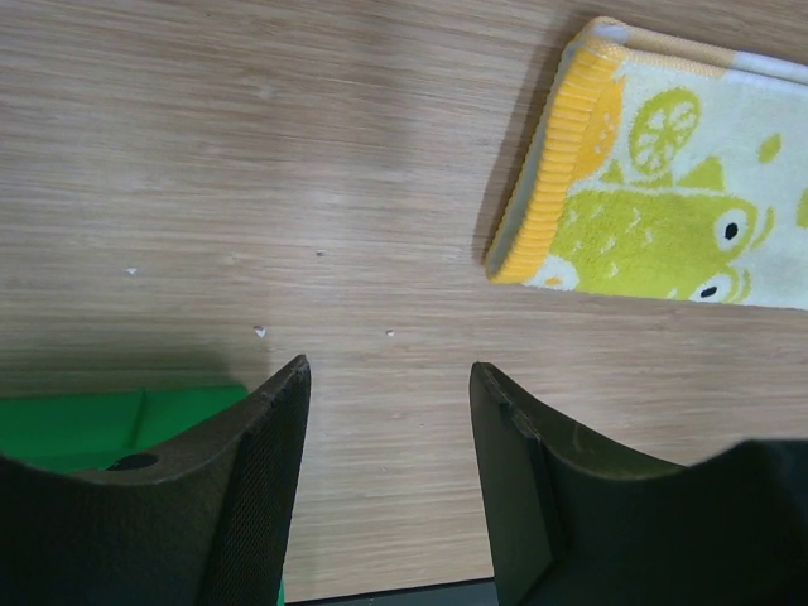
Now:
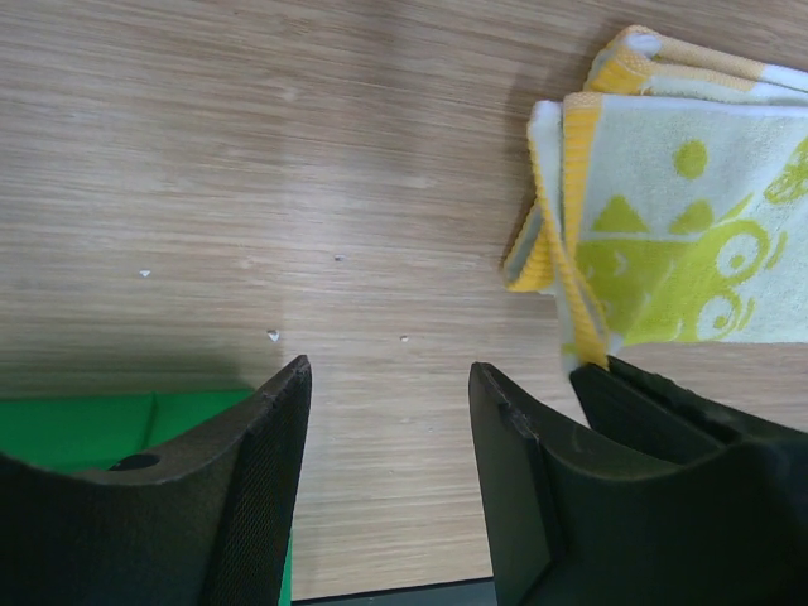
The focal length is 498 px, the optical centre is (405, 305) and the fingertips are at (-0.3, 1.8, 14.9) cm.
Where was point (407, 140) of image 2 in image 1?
[383, 135]
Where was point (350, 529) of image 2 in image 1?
[347, 528]
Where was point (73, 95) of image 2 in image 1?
[56, 97]
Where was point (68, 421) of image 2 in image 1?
[60, 418]
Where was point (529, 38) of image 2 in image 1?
[498, 32]
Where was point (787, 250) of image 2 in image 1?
[777, 222]
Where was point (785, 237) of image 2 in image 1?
[774, 209]
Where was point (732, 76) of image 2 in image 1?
[703, 63]
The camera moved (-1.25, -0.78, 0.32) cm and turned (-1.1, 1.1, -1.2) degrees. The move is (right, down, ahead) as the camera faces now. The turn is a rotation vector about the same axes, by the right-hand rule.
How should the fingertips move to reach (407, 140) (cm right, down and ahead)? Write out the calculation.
Match in image 1: (383, 135)
Lens distortion: small
Without the rotation = (383, 135) rotated by (1.1, -1.1, 1.2) degrees = (377, 124)
Parallax in x = 377 - 407 = -30 px
Pixels from centre = 377 - 405 = -28 px
Depth = (focal length * move right - pixels from centre * move ahead) / parallax = (498 * (-1.25) - (-28) * 0.32) / (-30) = (-622.5 - (-8.96)) / (-30) = -613.54 / (-30) = 20.5 cm
Right of the camera = (x - centre x) * depth / focal length = (407 - 405) * 20.5 / 498 = 0.1 cm
Down from the camera = (y - centre y) * depth / focal length = (140 - 305) * 20.5 / 498 = -6.8 cm
From the fingertips = (right, down, depth) - fingertips = (0.1, -6.8, 20.5) - (-0.3, 1.8, 14.9) = (0.4, -8.6, 5.6) cm
Would the fingertips close on that exact spot? no
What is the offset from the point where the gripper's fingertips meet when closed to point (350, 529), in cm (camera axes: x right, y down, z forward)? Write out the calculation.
Match in image 1: (347, 528)
Lens distortion: small
Without the rotation = (347, 528) rotated by (1.1, -1.1, 1.2) degrees = (333, 516)
Parallax in x = 333 - 350 = -17 px
Pixels from centre = 333 - 405 = -72 px
Depth = (focal length * move right - pixels from centre * move ahead) / parallax = (498 * (-1.25) - (-72) * 0.32) / (-17) = (-622.5 - (-23.04)) / (-17) = -599.46 / (-17) = 35.3 cm
Right of the camera: about -3.9 cm
Down from the camera: about 16.0 cm
From the fingertips = (right, down, depth) - fingertips = (-3.9, 16.0, 35.3) - (-0.3, 1.8, 14.9) = (-3.6, 14.2, 20.4) cm
Would the fingertips close on that exact spot? no
